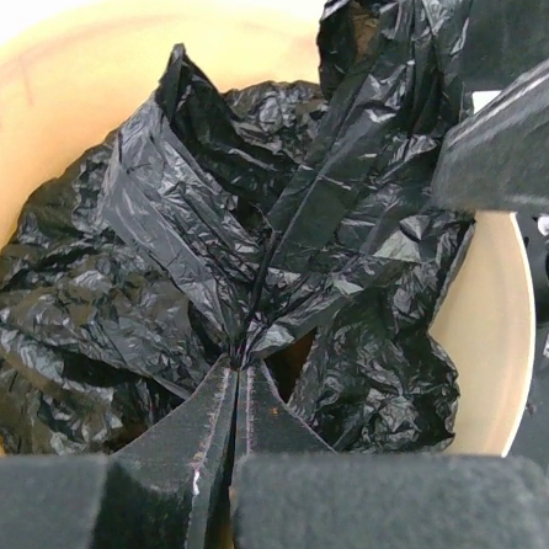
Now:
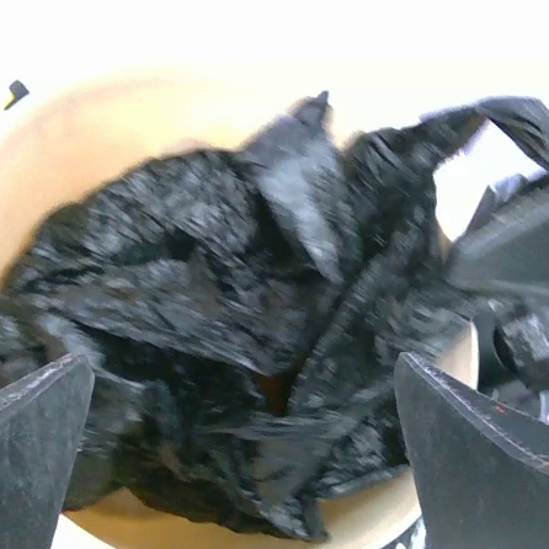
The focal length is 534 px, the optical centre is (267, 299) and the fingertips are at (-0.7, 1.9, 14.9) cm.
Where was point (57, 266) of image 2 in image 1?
[46, 253]
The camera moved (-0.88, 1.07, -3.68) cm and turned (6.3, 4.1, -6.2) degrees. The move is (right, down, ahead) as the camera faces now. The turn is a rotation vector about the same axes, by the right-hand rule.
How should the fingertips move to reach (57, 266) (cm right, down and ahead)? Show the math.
Same point in image 1: (46, 253)
Lens distortion: small
Corrected for the turn = (46, 253) rotated by (-6.3, -4.1, 6.2) degrees = (5, 285)
Shift in x = 5 - 57 = -52 px
Pixels from centre = 5 - 267 = -262 px
Depth = (focal length × move right - pixels from centre × move ahead) / shift = (534 × (-0.88) - (-262) × (-3.68)) / (-52) = (-469.92 - 964.16) / (-52) = -1434.08 / (-52) = 27.6 cm
Right of the camera = (x - centre x) × depth / focal length = (57 - 267) × 27.6 / 534 = -10.9 cm
Down from the camera = (y - centre y) × depth / focal length = (266 - 299) × 27.6 / 534 = -1.7 cm
Offset = (right, down, depth) - fingertips = (-10.9, -1.7, 27.6) - (-0.7, 1.9, 14.9) = (-10.2, -3.6, 12.7) cm
Between the fingers? no
